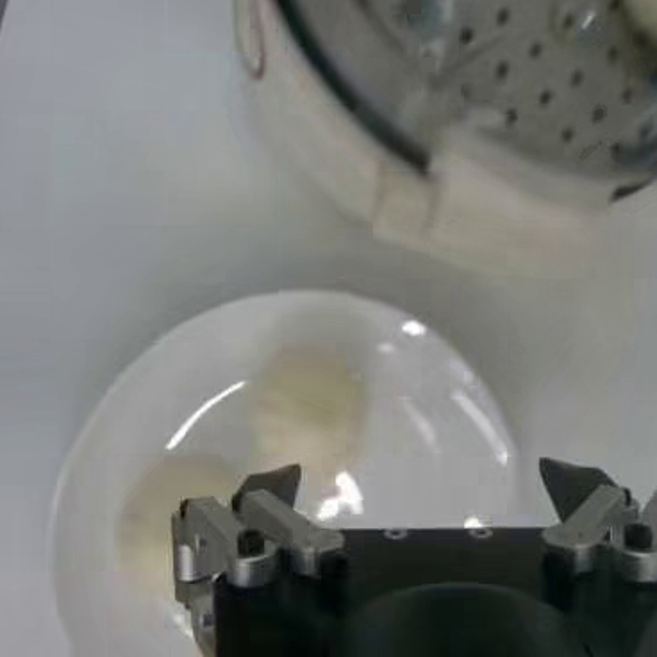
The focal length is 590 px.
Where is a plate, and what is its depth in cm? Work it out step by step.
Location: (291, 368)
Opposite edges: (52, 549), (466, 365)
Size in pixels = sqrt((466 - 52)^2 + (549 - 365)^2) = 453 px
True size: about 28.7 cm
Distance from the camera = focal length * true size / size in pixels = 590 * 28.7 / 453 = 37.4 cm
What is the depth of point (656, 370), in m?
0.507
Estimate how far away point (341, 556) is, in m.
0.154
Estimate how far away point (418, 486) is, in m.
0.431
